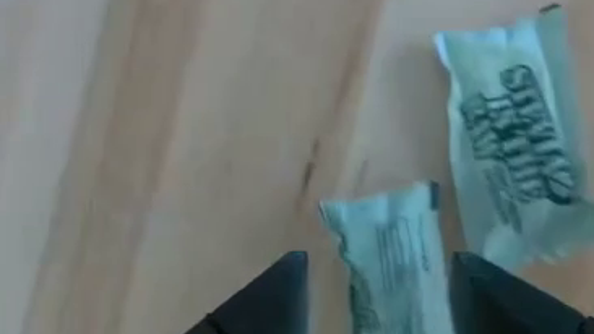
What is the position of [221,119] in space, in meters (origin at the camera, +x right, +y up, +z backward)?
(-0.018, 0.012, -0.134)

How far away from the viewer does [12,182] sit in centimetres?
14.4

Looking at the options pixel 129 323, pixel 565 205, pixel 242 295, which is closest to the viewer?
pixel 242 295

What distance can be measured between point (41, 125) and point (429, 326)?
111 millimetres

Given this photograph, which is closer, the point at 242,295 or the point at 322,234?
the point at 242,295

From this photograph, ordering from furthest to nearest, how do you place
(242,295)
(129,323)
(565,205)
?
(129,323) → (565,205) → (242,295)

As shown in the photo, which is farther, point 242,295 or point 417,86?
point 417,86

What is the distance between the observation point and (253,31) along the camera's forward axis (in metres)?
0.14

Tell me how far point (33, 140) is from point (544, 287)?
0.13 metres

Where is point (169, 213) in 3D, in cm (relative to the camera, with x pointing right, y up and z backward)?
(-3.1, -1.2, -13.4)

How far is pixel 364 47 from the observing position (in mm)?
129

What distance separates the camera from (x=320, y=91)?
5.11 inches

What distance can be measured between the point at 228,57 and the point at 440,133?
0.184 ft

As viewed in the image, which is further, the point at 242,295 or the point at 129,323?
the point at 129,323

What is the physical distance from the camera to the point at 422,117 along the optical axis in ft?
0.41

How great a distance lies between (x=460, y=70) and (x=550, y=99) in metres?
0.02

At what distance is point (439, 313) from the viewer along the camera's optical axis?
0.11 meters

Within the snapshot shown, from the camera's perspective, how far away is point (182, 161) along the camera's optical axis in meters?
0.14

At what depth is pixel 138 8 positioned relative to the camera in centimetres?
14.3

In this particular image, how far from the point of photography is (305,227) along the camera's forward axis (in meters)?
0.13

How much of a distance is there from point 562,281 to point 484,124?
39 millimetres

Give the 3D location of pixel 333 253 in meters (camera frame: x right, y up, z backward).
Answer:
(0.009, -0.020, -0.124)
